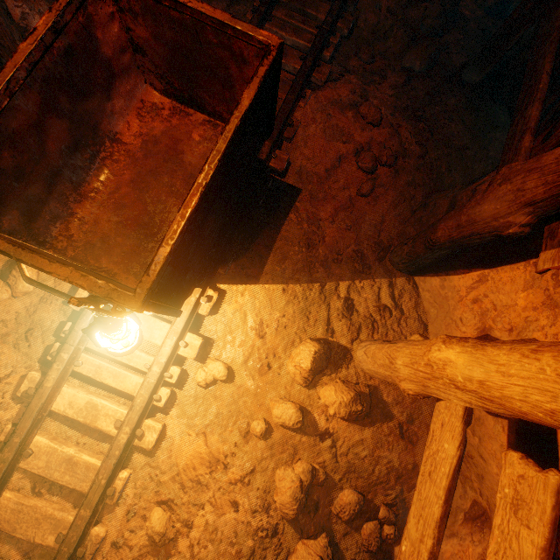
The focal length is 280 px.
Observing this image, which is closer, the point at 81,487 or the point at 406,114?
the point at 81,487

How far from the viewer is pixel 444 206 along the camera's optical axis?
8.98ft

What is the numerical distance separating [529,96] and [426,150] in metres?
0.99

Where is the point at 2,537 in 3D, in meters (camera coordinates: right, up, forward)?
(-2.08, -1.93, 2.10)

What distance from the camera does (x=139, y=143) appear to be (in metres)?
2.00

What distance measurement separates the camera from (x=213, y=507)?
231cm

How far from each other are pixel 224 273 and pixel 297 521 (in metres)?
2.25

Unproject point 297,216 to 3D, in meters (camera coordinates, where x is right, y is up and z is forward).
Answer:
(0.17, 0.65, 2.87)

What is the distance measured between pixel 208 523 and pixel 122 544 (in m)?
0.67

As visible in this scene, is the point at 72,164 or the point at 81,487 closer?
the point at 72,164

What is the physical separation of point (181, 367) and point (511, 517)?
2.31 m

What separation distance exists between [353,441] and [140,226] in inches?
97.8

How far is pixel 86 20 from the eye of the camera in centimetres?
144

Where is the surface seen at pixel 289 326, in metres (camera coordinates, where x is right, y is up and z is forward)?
(0.09, -0.45, 2.69)

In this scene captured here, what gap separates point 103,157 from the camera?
1.90 m

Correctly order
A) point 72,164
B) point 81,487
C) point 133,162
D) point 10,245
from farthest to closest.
point 81,487
point 133,162
point 72,164
point 10,245

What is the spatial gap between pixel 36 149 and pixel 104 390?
1.96 meters

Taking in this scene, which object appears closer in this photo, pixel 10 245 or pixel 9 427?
pixel 10 245

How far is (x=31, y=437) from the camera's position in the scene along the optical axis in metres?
2.20

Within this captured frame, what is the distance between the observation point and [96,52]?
1565mm

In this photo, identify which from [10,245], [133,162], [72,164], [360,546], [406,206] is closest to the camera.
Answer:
[10,245]

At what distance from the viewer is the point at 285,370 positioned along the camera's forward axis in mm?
2641

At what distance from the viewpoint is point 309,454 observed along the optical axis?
8.34 ft
